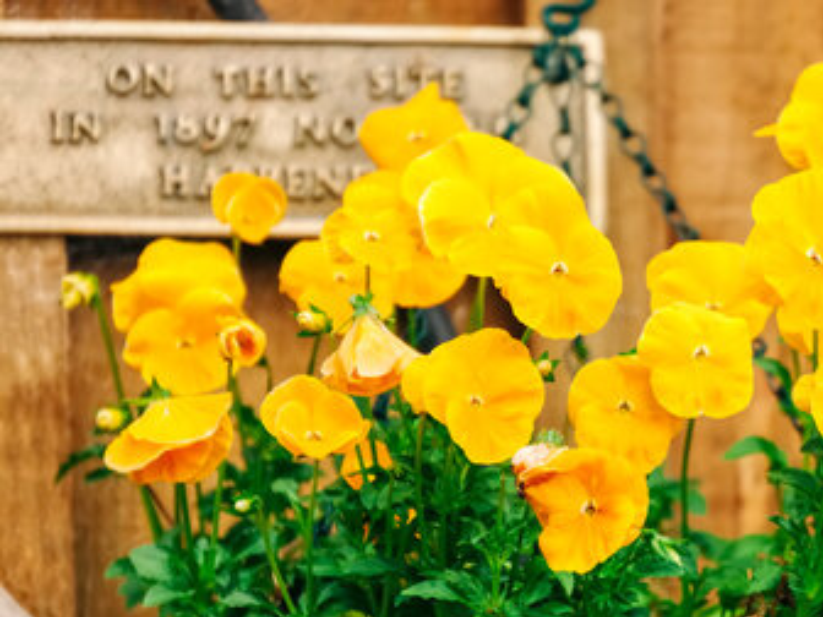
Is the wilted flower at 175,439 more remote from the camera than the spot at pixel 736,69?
No
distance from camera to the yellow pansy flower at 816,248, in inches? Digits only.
28.9
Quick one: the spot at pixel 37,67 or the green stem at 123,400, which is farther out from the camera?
spot at pixel 37,67
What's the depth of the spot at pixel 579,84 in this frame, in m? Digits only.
0.963
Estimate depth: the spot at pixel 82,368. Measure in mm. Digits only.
965
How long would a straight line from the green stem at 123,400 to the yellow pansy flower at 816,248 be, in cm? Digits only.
22.7
